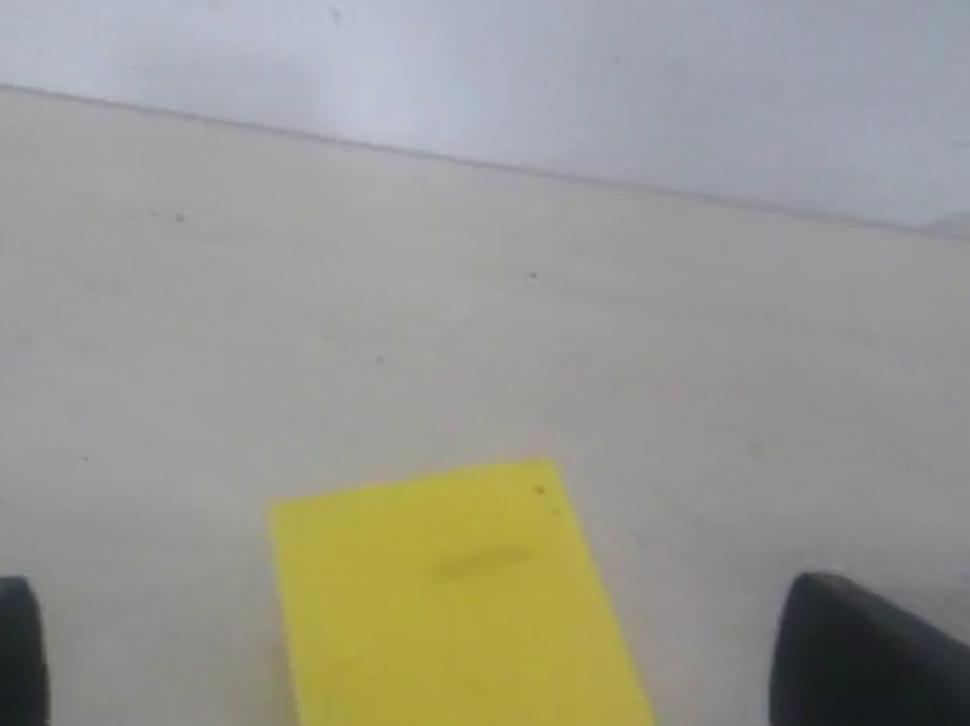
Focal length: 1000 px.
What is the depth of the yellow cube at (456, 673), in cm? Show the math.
Real span ≈ 6.2 cm
Edges: (297, 702), (626, 644)
Span in pixels = √((626 − 297)² + (702 − 644)²) = 334 px
Depth = focal length × real span / span in pixels = 1000 × 6.2 / 334 = 18.6 cm
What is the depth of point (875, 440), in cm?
29.2
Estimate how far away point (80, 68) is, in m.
0.366
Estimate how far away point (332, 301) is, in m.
0.316
